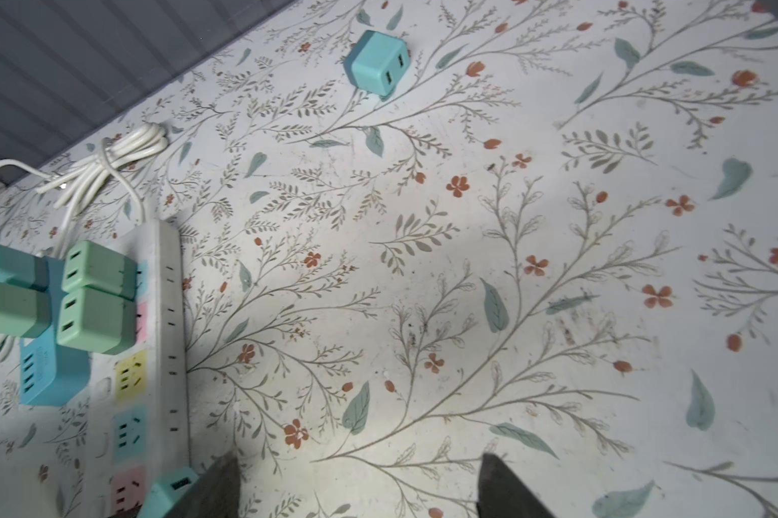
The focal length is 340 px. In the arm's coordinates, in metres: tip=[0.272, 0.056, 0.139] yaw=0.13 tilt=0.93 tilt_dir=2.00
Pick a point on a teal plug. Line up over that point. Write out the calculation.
Teal plug: at (378, 61)
Spot straight below the gripper: (434, 452)
Error right in the picture ≈ -0.017 m
Error up in the picture ≈ 0.288 m
Picture right, in the arm's axes = (cos(yaw), sin(yaw)) = (cos(0.13), sin(0.13)) = (0.992, 0.130)
Picture up, in the arm's axes = (-sin(yaw), cos(yaw)) = (-0.130, 0.992)
Move = error right × picture right + error up × picture up = -0.017 × (0.992, 0.130) + 0.288 × (-0.130, 0.992) = (-0.054, 0.283) m
Target = tip + move = (0.272, 0.056) + (-0.054, 0.283) = (0.218, 0.339) m
Length of the move = √((-0.054)² + 0.283²) = 0.288 m
Lined up before the move (within 0.02 m)? 0.288 ≥ 0.02, so no
